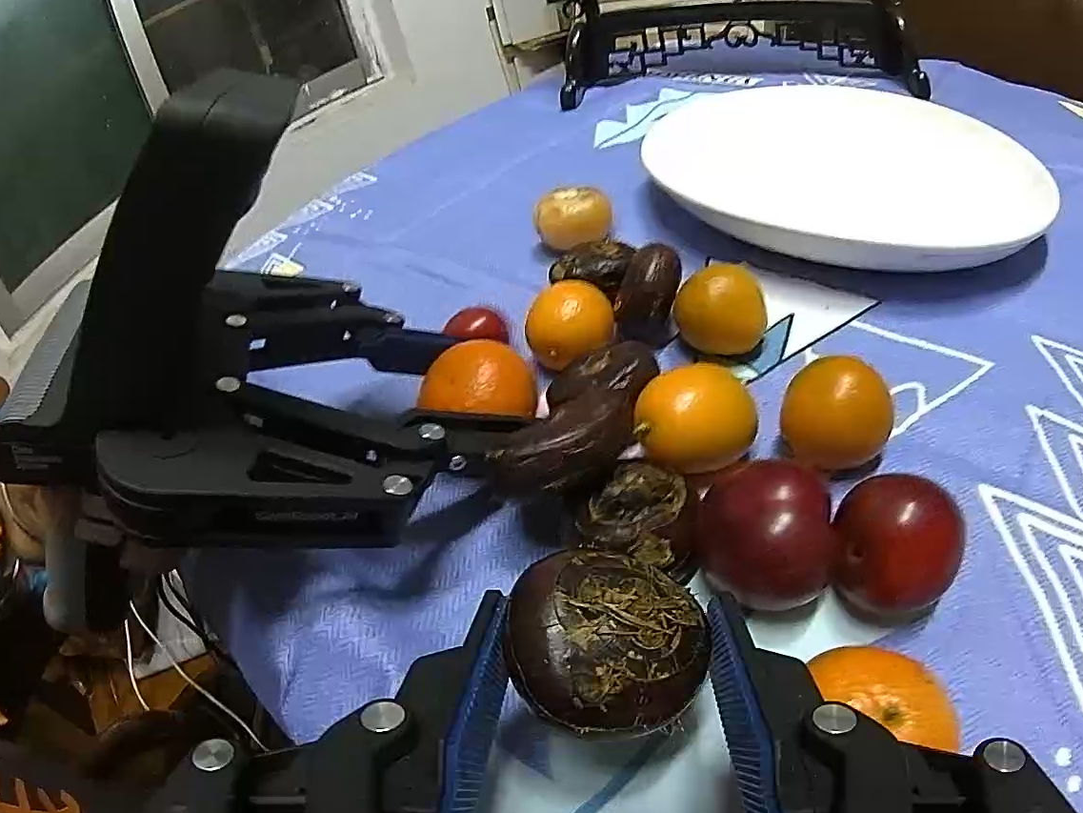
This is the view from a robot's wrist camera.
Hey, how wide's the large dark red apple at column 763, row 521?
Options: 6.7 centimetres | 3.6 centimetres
3.6 centimetres
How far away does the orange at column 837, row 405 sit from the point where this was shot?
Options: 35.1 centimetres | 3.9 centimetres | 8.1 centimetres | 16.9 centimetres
16.9 centimetres
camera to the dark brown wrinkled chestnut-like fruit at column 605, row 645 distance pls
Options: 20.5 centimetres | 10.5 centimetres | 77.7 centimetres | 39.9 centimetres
10.5 centimetres
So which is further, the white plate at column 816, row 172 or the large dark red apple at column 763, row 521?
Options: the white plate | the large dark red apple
the white plate
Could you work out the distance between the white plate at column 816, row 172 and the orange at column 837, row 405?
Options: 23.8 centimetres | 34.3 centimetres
23.8 centimetres
